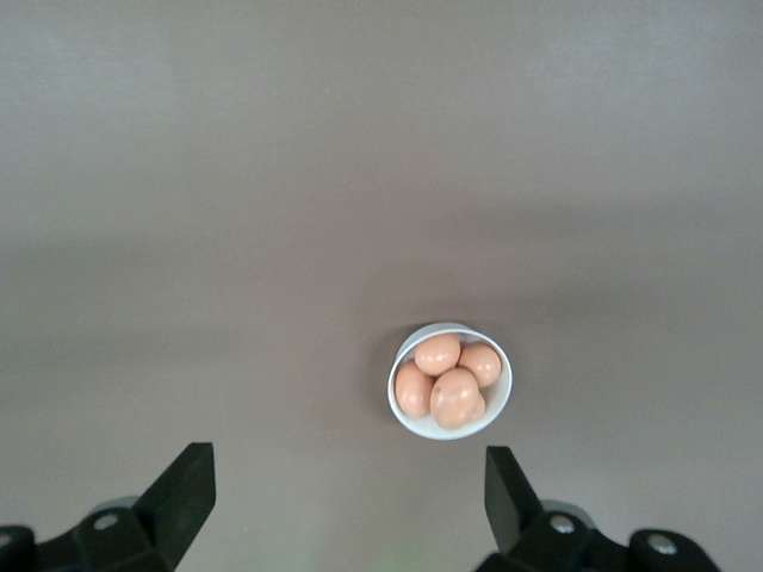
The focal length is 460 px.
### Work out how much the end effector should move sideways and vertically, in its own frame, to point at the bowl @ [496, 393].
Right 12.4 cm and down 7.8 cm

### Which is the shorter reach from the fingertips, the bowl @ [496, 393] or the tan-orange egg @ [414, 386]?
The tan-orange egg

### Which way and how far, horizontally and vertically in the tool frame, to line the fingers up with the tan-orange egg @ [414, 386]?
Right 4.1 cm and down 6.4 cm

